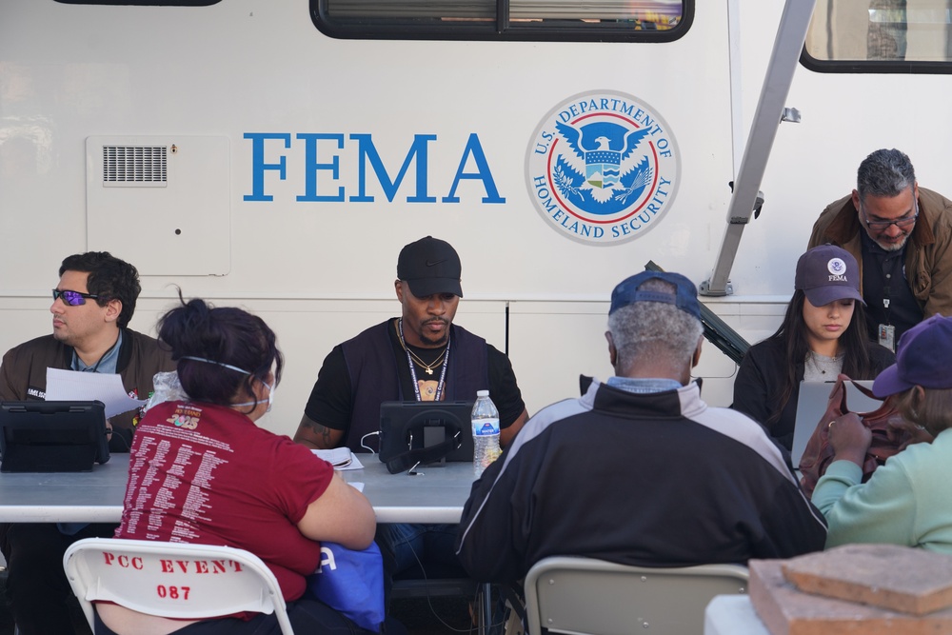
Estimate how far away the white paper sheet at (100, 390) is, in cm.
322.9
